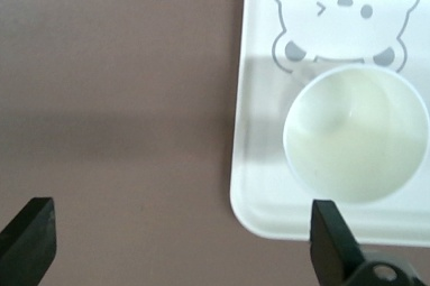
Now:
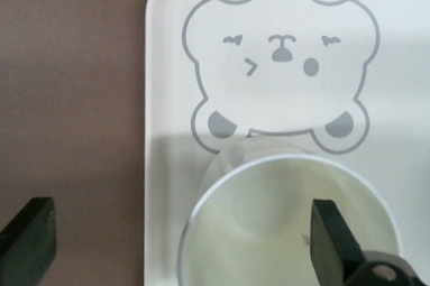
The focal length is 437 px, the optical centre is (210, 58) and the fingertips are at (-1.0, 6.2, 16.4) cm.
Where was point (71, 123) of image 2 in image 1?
[181, 45]
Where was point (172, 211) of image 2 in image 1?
[253, 114]
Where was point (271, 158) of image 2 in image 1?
[339, 74]
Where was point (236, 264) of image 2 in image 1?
[301, 151]
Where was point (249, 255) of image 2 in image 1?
[310, 147]
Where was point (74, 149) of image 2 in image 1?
[183, 65]
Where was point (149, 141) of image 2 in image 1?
[243, 61]
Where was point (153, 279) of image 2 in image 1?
[237, 162]
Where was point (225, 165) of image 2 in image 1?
[302, 79]
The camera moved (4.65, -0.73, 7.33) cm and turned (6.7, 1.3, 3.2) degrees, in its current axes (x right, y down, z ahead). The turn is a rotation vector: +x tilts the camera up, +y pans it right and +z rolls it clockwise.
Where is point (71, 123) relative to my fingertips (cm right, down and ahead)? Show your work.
In image 1: (181, 45)
Lens distortion: small
Corrected for the turn = (181, 45) rotated by (-6.7, -1.3, -3.2) degrees = (172, 98)
Shift in x = 172 - 71 = 101 px
Pixels from centre = 172 - 210 = -38 px
Depth = (focal length * move right - pixels from centre * move ahead) / shift = (437 * 4.65 - (-38) * 7.33) / 101 = (2032.05 - (-278.54)) / 101 = 2310.59 / 101 = 22.9 cm
Right of the camera = (x - centre x) * depth / focal length = (71 - 210) * 22.9 / 437 = -7.3 cm
Down from the camera = (y - centre y) * depth / focal length = (123 - 58) * 22.9 / 437 = 3.4 cm
From the fingertips = (right, down, depth) - fingertips = (-7.3, 3.4, 22.9) - (-1.0, 6.2, 16.4) = (-6.3, -2.8, 6.5) cm
Would the fingertips close on that exact spot? no
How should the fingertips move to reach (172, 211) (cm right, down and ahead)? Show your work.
In image 1: (253, 114)
Lens distortion: small
Corrected for the turn = (253, 114) rotated by (-6.7, -1.3, -3.2) degrees = (248, 164)
Shift in x = 248 - 172 = 76 px
Pixels from centre = 248 - 210 = 38 px
Depth = (focal length * move right - pixels from centre * move ahead) / shift = (437 * 4.65 - 38 * 7.33) / 76 = (2032.05 - 278.54) / 76 = 1753.51 / 76 = 23.1 cm
Right of the camera = (x - centre x) * depth / focal length = (172 - 210) * 23.1 / 437 = -2.0 cm
Down from the camera = (y - centre y) * depth / focal length = (211 - 58) * 23.1 / 437 = 8.1 cm
From the fingertips = (right, down, depth) - fingertips = (-2.0, 8.1, 23.1) - (-1.0, 6.2, 16.4) = (-1.0, 1.9, 6.7) cm
Would the fingertips close on that exact spot? no
